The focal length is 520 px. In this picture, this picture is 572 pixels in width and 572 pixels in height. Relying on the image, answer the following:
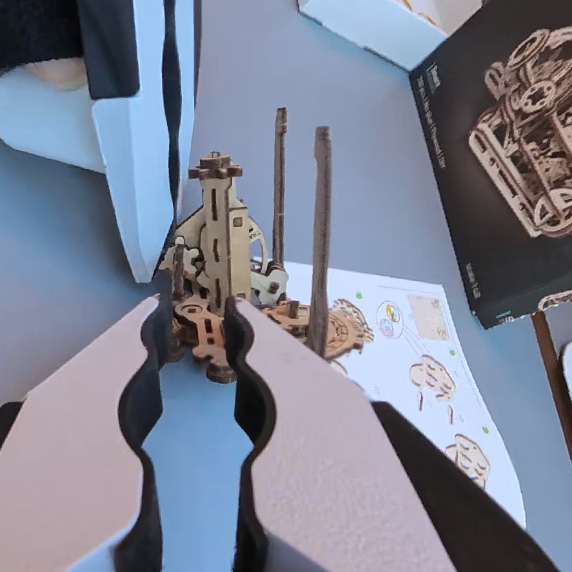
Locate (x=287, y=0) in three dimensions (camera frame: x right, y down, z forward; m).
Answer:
(-0.004, -0.178, 0.354)

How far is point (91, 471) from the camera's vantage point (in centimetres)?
7.4

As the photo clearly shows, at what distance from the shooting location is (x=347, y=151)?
32.9 centimetres

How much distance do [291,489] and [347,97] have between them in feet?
1.032

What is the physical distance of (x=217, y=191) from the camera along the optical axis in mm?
170

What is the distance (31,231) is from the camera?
17.9 centimetres

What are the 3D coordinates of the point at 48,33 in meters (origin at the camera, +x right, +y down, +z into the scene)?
(-0.067, -0.069, 0.144)

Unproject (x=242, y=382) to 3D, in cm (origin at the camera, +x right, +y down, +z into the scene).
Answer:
(-0.9, 1.9, 10.1)

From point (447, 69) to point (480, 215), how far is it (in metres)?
0.108

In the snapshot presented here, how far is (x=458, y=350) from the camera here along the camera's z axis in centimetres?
31.5

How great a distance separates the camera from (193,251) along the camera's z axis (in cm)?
17.2

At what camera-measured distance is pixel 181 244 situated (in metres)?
0.173

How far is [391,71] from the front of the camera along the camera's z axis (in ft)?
1.322

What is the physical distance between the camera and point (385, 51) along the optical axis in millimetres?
397
